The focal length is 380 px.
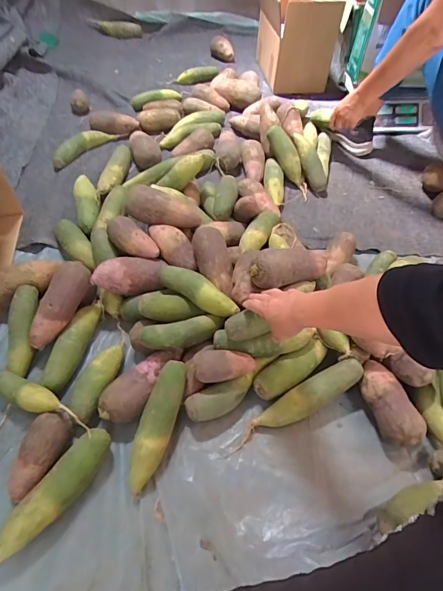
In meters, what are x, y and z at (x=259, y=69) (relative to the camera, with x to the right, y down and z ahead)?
(0.165, -0.971, 1.637)

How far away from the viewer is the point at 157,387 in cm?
65.5

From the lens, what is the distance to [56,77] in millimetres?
1505

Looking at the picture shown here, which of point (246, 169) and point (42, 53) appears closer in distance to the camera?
point (246, 169)

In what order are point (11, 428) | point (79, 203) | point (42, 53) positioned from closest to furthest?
point (11, 428) → point (79, 203) → point (42, 53)

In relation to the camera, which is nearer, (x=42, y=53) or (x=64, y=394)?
(x=64, y=394)

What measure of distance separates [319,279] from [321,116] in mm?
709

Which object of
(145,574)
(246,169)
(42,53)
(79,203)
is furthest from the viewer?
(42,53)

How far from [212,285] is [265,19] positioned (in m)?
1.340

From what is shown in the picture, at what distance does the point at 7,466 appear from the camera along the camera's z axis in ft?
2.125

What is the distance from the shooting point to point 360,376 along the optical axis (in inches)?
27.86

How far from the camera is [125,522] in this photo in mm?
592

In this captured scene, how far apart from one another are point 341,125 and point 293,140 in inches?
6.51

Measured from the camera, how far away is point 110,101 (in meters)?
1.414

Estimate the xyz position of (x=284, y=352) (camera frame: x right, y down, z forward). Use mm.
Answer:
(122, 110, 714)

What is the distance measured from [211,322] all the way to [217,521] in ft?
1.107

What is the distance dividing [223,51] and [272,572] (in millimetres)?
1842

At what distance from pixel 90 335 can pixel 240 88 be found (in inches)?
41.56

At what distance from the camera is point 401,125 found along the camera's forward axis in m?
1.340

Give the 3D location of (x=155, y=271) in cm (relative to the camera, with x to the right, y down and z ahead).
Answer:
(-14.0, -5.1, 80.4)

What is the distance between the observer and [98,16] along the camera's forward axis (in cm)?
180.9

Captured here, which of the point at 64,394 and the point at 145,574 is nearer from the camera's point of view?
the point at 145,574

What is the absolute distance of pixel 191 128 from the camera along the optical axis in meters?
1.217
